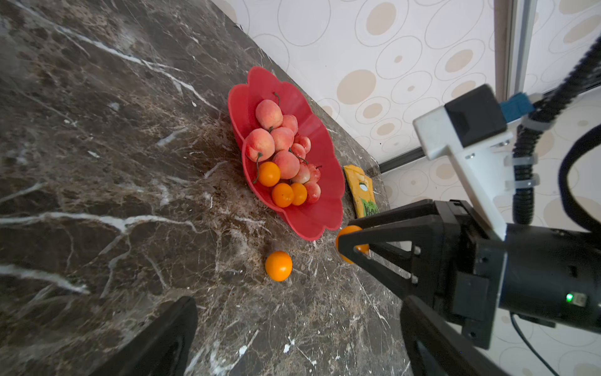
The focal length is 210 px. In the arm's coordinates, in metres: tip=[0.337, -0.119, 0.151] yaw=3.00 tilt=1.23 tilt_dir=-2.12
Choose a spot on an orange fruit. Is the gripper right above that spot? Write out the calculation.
Orange fruit: pixel (347, 230)
Going straight down, the gripper lands at: (168, 319)
Error right in the image ≈ 0.091 m
Error up in the image ≈ 0.066 m
Image right, in the arm's axes = (cos(yaw), sin(yaw)) = (cos(3.00), sin(3.00)) = (-0.990, 0.141)
Image up, in the arm's axes = (-sin(yaw), cos(yaw)) = (-0.141, -0.990)
Move = error right × image right + error up × image up = 0.091 × (-0.990, 0.141) + 0.066 × (-0.141, -0.990) = (-0.099, -0.053) m
New position = tip + move = (0.337, -0.119) + (-0.099, -0.053) = (0.238, -0.172) m
Length of the move = √((-0.099)² + (-0.053)²) = 0.112 m
Lined up (within 0.02 m)? 0.112 ≥ 0.02, so no
